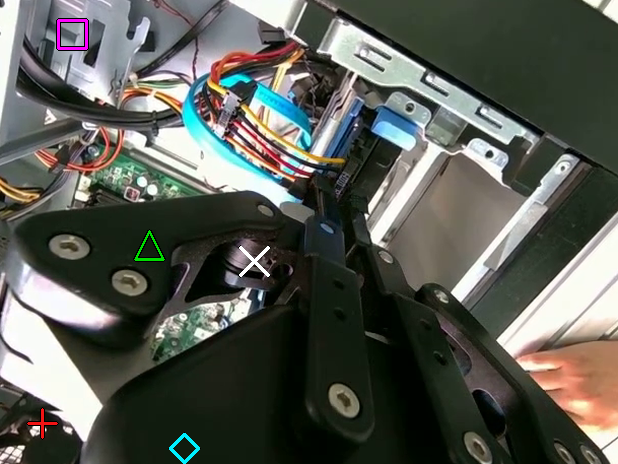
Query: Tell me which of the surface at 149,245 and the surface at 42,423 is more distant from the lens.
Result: surface at 42,423
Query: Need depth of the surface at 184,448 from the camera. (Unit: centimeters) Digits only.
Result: 5.4
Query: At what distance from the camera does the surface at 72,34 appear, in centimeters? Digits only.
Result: 27.9
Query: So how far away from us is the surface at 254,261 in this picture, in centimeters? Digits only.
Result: 11.0
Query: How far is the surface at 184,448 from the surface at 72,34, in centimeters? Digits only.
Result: 31.8
